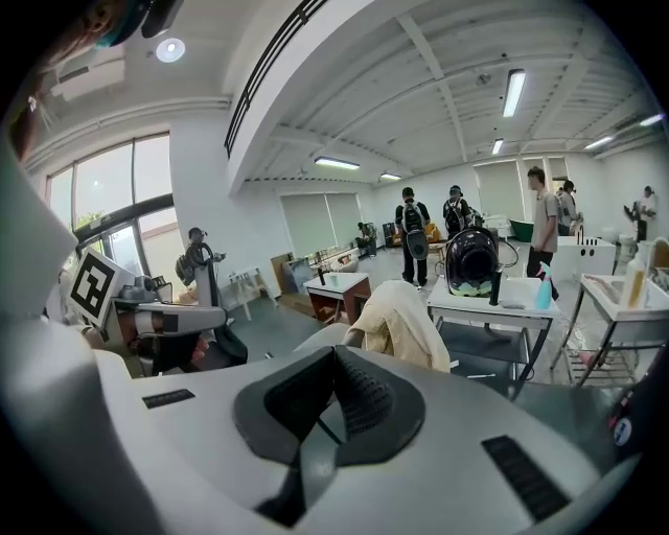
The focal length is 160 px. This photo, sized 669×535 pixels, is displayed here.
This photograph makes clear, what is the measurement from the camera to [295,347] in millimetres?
1468

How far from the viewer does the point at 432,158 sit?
369.3 centimetres

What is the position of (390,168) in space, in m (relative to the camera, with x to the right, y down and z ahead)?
(1.639, -3.052, 4.191)

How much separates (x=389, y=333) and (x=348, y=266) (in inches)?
159.04

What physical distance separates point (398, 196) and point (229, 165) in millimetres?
5124

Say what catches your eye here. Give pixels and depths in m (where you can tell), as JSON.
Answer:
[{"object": "garment", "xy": [401, 319], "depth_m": 0.265}, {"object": "white desk", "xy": [491, 308]}, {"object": "dark helmet", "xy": [477, 261], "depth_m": 0.641}]

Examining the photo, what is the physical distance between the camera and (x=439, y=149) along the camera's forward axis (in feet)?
10.312

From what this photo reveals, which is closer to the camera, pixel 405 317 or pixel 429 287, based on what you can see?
pixel 405 317

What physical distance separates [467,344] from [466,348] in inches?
1.55

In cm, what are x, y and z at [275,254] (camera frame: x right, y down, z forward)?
(-148.3, -34.8, 366.6)

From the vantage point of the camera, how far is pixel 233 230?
2986 millimetres

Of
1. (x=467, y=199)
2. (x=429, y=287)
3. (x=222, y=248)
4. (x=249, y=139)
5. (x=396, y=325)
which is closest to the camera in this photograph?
(x=396, y=325)

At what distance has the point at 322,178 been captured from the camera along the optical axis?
4.331 meters

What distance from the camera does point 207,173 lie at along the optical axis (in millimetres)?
2457

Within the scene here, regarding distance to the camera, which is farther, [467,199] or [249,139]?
[467,199]

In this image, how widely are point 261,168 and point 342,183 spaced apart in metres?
3.102

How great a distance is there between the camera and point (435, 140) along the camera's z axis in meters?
2.693

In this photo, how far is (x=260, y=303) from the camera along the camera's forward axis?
2.892 meters
